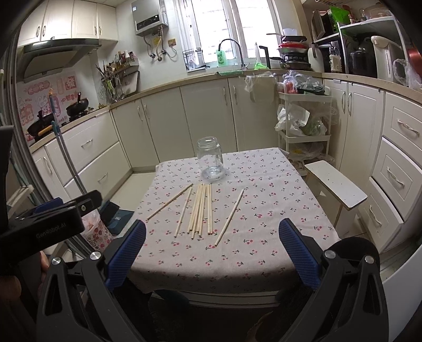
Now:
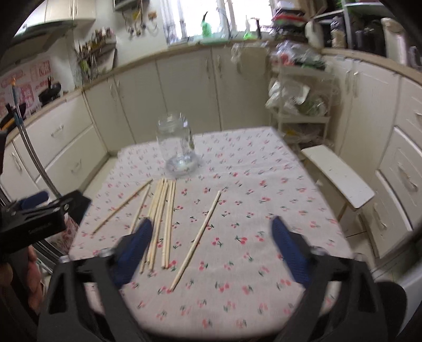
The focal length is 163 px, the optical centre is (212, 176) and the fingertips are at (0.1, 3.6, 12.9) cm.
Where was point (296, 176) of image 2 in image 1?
[295, 179]
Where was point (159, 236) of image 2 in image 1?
[204, 216]
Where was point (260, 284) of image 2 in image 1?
[272, 239]
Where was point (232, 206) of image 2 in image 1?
[252, 198]
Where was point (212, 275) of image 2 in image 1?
[241, 235]
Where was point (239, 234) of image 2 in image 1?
[257, 213]
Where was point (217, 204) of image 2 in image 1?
[241, 197]
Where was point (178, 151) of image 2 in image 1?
[210, 164]
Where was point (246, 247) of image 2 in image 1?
[262, 219]
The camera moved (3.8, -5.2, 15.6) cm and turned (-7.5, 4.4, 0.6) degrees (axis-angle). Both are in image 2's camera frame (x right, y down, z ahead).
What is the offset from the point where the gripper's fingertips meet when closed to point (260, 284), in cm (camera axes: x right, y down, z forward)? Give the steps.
Match in image 1: (272, 239)
Lens distortion: too large to triangulate
Depth by eye ≈ 16.9 cm
Right of the camera ≈ 6.3 cm
Down from the camera ≈ 14.0 cm
From the fingertips = (right, down, depth) - fingertips = (6.3, 14.0, 16.9) - (0.1, 3.6, 12.9) = (6.2, 10.4, 4.0) cm
Between the fingers? no
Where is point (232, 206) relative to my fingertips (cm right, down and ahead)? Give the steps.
Match in image 1: (252, 198)
Lens distortion: small
With the camera's turn undone = (252, 198) rotated by (7.5, -4.4, -0.6) degrees = (239, 176)
Parallax in y = 176 - 206 = -30 px
Pixels from centre = 176 - 176 = 0 px
Depth = (focal length · move down - pixels from centre · move ahead) / parallax = (163 · (-5.2) - 0 · 15.6) / (-30) = (-847.6 - 0) / (-30) = -847.6 / (-30) = 28.3 cm
Right of the camera ≈ 3.6 cm
Down from the camera ≈ 5.3 cm
From the fingertips = (right, down, depth) - fingertips = (3.6, 5.3, 28.3) - (0.1, 3.6, 12.9) = (3.5, 1.7, 15.4) cm
Between the fingers? no
